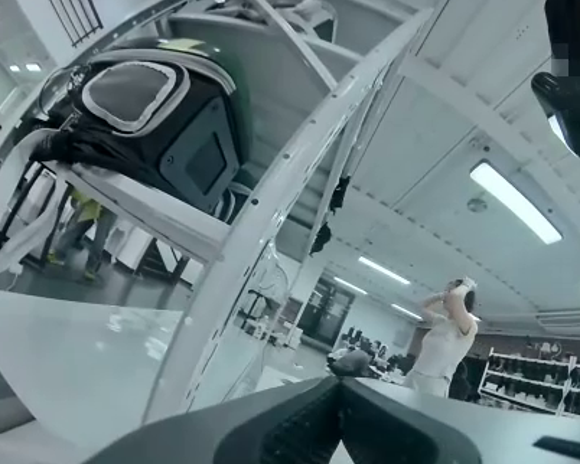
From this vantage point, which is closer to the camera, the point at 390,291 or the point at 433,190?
the point at 433,190

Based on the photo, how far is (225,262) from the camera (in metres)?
0.18

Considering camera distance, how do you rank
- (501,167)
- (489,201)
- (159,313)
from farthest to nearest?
(489,201) → (501,167) → (159,313)

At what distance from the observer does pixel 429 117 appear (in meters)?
1.61

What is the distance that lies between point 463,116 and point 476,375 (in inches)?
202.22

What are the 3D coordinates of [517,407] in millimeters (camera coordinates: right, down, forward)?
(3928, 3020, 1731)

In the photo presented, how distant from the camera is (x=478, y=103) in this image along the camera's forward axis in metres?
1.19

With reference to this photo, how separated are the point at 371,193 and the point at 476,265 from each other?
216.7 centimetres

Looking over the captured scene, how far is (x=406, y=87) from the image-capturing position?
5.021ft

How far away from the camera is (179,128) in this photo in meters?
0.28

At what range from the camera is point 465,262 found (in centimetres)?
283.2

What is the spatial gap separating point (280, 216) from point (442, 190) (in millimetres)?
2661

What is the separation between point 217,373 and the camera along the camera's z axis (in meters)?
0.71

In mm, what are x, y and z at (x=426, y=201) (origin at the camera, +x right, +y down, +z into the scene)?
(1705, -456, 2454)

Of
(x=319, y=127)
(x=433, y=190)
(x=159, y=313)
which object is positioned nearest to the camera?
(x=319, y=127)

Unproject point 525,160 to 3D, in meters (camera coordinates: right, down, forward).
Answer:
(1.781, -0.678, 1.104)

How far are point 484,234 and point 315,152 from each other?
3204 mm

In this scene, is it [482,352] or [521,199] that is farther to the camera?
[482,352]

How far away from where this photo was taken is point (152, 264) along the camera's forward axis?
393.8 cm

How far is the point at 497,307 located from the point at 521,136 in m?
4.18

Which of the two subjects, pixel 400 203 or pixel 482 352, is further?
pixel 482 352

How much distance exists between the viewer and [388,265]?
4.44 m

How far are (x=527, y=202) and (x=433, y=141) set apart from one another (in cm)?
101.9
